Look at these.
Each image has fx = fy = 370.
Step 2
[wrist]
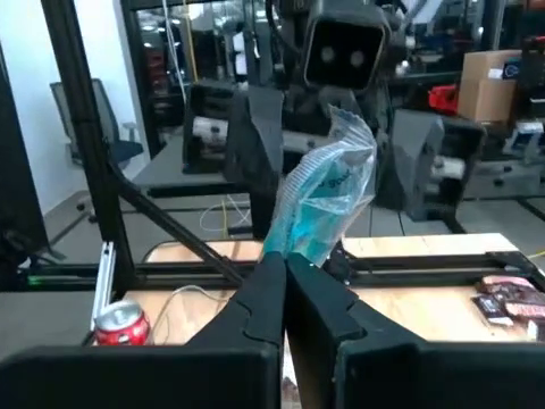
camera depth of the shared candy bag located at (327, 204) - 128 millimetres
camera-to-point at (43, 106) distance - 2921 millimetres
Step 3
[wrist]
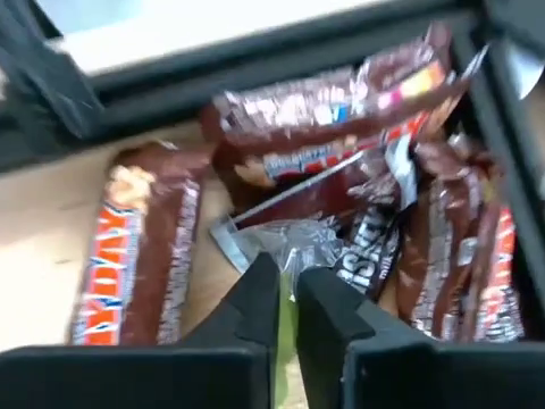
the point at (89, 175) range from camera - 133 millimetres
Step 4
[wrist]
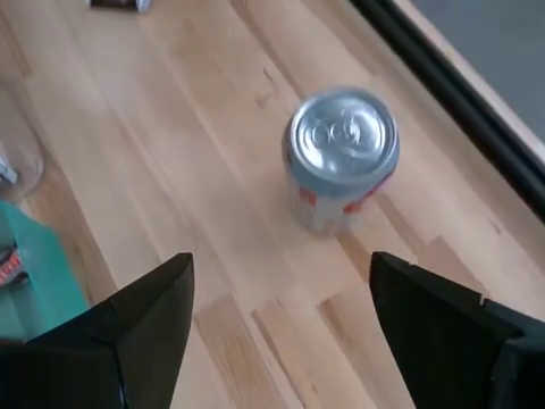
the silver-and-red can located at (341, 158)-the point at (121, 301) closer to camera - The point at (121, 301)
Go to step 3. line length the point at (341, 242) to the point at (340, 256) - 5 millimetres
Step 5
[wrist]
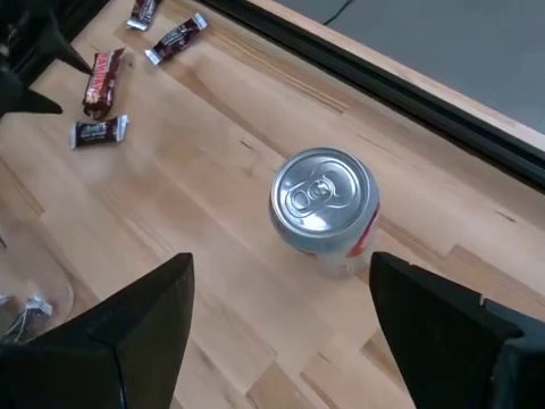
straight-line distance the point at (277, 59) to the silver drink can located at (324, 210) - 248 millimetres
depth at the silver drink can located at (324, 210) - 202 millimetres
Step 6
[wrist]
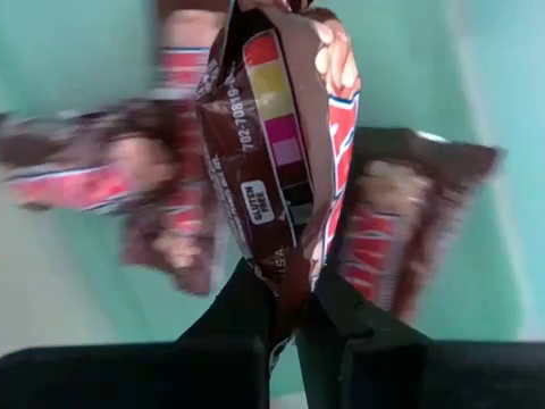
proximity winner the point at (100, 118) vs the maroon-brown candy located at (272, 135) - The maroon-brown candy located at (272, 135)
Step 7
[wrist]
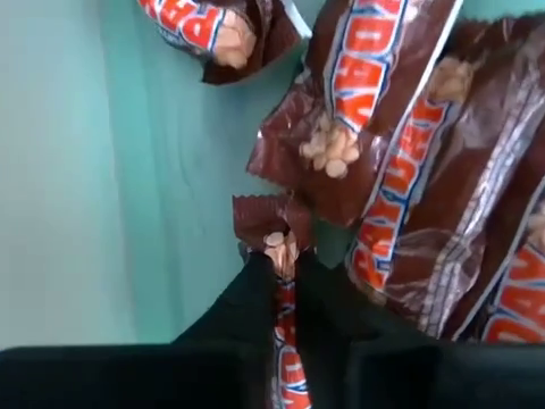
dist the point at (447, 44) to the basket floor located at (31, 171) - 150 millimetres
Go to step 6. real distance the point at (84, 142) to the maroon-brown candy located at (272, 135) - 73 millimetres
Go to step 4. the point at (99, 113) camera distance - 349 millimetres
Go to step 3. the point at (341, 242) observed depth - 134 millimetres
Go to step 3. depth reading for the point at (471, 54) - 138 millimetres
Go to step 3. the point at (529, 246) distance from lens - 138 millimetres
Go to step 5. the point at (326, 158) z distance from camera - 213 millimetres
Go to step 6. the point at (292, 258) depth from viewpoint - 78 millimetres
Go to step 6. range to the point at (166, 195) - 116 millimetres
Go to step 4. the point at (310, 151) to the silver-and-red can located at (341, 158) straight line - 16 millimetres
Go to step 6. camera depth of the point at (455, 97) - 123 millimetres
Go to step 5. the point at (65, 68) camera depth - 470 millimetres
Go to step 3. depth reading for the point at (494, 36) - 141 millimetres
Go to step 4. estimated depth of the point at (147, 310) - 69 millimetres
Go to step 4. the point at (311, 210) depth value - 235 millimetres
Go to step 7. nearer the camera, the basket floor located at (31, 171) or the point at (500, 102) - The point at (500, 102)
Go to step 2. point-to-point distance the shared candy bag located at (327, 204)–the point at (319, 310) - 63 millimetres
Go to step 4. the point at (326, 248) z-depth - 302 millimetres
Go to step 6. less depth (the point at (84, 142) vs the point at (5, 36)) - The point at (84, 142)
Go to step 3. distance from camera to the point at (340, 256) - 134 millimetres
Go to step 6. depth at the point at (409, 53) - 121 millimetres
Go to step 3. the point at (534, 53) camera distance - 144 millimetres
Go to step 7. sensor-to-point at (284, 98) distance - 100 millimetres
